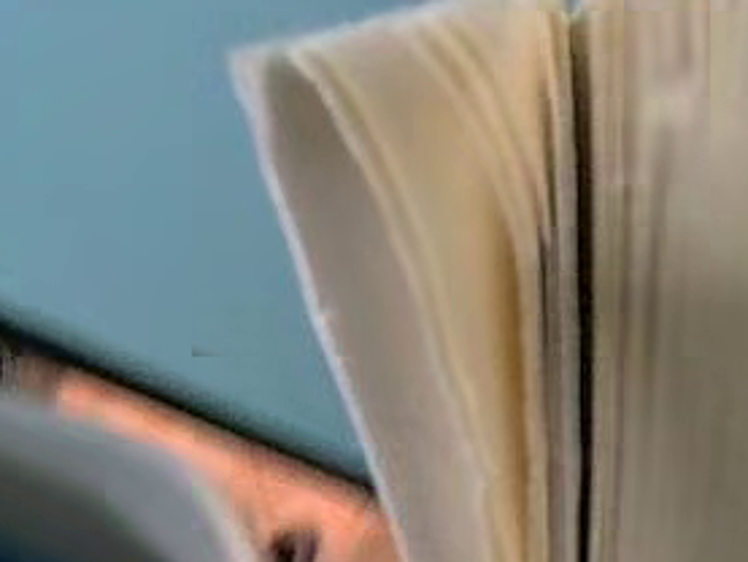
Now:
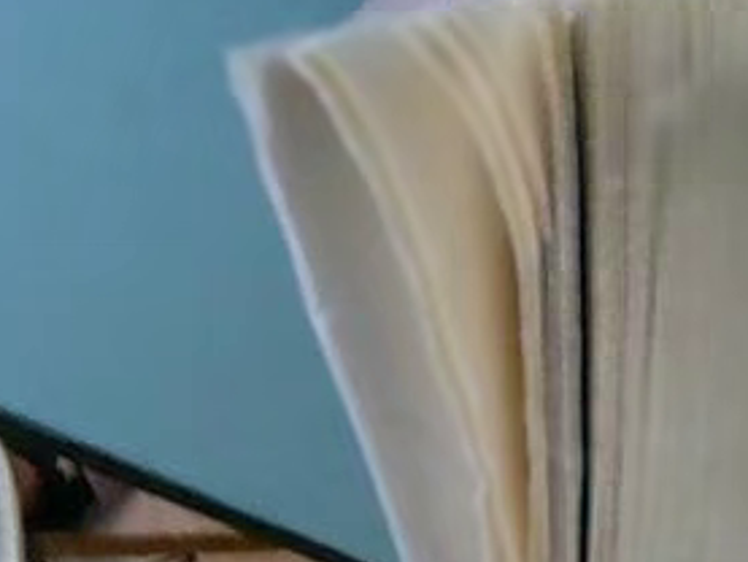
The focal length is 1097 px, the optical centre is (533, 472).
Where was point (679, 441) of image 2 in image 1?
moved
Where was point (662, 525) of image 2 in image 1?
moved
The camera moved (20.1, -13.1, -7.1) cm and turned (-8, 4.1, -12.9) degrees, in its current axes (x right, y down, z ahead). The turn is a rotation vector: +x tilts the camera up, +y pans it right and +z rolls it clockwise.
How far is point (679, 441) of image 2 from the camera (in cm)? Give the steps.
In image 1: it moved, so can't triangulate
Estimated depth ~ 6.1 cm
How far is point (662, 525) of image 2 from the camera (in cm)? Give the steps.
In image 1: it moved, so can't triangulate
Estimated depth ~ 6.2 cm
